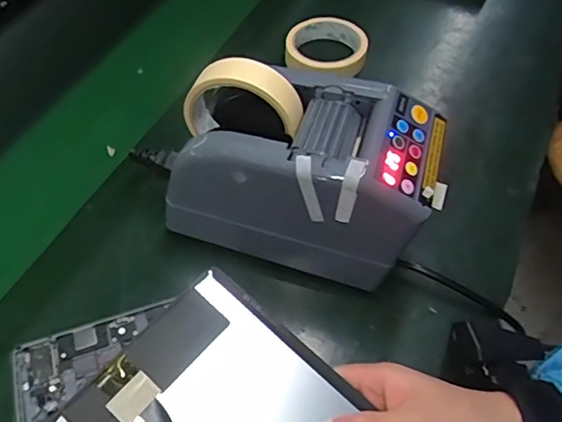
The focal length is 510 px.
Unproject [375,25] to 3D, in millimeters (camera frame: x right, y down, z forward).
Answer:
(150, -295, 820)

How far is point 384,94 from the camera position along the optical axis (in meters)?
0.396

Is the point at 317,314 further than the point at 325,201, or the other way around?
the point at 317,314

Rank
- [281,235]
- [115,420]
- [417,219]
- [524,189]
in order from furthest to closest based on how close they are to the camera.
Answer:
1. [524,189]
2. [281,235]
3. [417,219]
4. [115,420]

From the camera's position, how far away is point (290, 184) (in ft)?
1.216

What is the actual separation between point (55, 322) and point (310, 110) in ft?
0.918

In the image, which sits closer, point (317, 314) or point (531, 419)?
point (531, 419)

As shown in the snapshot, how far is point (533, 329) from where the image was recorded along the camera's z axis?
48.02 inches

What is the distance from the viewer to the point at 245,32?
0.646 m

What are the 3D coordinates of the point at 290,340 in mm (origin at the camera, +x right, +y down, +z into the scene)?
(6, 91, 363)

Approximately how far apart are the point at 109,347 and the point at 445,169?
14.03 inches

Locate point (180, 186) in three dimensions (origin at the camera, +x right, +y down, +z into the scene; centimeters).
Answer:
(-8.3, -2.0, 41.8)

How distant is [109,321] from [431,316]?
0.877 feet

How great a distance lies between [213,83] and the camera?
0.371 metres

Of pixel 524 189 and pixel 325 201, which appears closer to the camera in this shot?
pixel 325 201

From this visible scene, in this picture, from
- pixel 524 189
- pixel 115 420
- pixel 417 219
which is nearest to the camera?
pixel 115 420

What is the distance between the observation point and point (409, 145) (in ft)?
1.241

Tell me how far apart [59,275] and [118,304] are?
0.218 ft

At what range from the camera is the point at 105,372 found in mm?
337

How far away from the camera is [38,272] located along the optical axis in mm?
462

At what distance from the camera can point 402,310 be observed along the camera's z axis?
0.447 metres

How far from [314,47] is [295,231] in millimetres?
335

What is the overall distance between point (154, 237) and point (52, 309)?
10.6 cm
